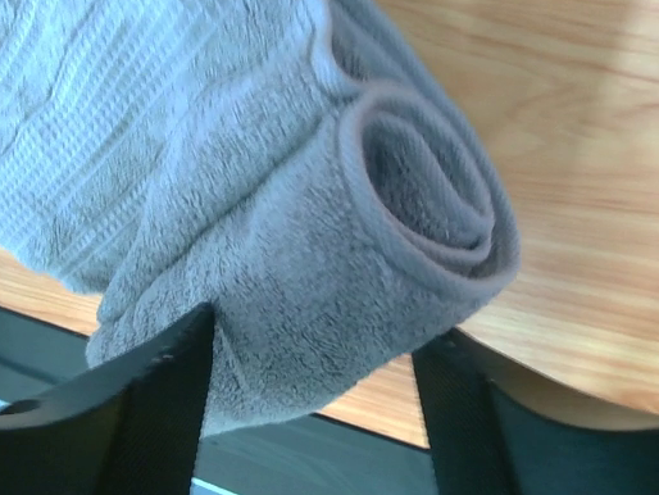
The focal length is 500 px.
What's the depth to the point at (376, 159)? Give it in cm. I'd estimate 11.4 centimetres.
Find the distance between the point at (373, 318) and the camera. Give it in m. 0.116 metres or so.
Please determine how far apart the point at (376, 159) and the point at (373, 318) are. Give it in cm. That's roughly 3.7 centimetres.
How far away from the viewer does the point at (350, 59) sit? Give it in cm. It's about 11.9 centimetres away.
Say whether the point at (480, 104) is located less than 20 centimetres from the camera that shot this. yes
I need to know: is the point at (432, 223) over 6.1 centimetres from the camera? yes
